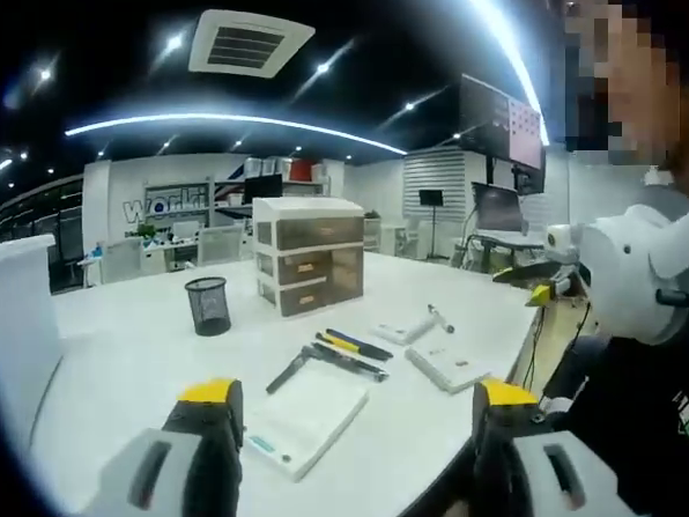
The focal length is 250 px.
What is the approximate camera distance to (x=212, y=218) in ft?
14.642

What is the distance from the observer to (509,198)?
0.976 metres

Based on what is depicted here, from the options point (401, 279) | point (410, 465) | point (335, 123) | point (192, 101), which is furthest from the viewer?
point (335, 123)

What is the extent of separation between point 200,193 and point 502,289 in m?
5.313

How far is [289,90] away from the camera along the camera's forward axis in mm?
2798

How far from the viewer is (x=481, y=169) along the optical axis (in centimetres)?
434.5

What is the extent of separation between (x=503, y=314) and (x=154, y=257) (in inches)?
114.28

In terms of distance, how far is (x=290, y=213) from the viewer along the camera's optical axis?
0.461 metres

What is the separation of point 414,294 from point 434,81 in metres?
3.198

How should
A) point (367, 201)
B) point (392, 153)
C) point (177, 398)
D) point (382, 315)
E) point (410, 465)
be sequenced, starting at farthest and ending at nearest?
point (367, 201) > point (392, 153) > point (382, 315) > point (177, 398) > point (410, 465)

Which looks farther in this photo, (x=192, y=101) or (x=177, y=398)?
(x=192, y=101)

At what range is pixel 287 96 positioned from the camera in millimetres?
2950

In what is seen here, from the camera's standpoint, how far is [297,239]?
47.9cm

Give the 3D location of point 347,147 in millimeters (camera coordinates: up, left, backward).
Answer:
(2707, -42, -5523)

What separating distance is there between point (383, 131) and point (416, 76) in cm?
203.1

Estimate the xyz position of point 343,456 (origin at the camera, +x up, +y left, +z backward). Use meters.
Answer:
(-0.186, 0.004, -0.175)

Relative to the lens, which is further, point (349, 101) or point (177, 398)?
point (349, 101)

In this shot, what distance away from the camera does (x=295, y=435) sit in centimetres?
18.7

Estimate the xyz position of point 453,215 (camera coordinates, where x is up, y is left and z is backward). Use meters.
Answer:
(0.957, -2.376, -4.908)

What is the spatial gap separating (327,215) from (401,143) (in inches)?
212.74

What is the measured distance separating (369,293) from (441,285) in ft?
0.795

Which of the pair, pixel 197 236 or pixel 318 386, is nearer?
pixel 318 386

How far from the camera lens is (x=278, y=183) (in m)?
2.972
